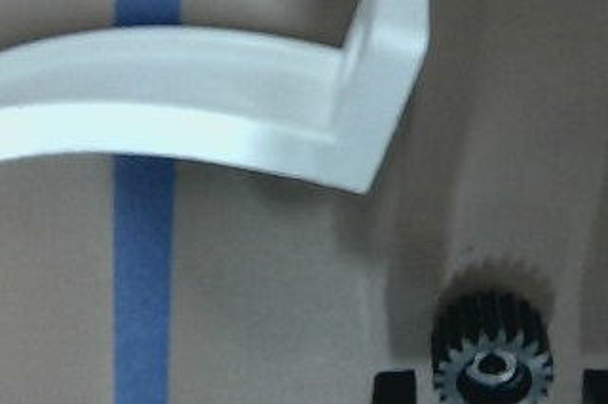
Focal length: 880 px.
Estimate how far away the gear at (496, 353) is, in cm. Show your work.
True size ≈ 2.0 cm
Edge pixels: (434, 357), (549, 350)
Size in the image = √((549 − 434)² + (357 − 350)²) = 115 px
Distance = focal length × true size ÷ size in the image = 880 × 2.0 ÷ 115 = 15.3 cm
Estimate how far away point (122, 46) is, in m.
0.131
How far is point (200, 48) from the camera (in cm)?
13.2
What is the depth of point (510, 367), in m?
0.158
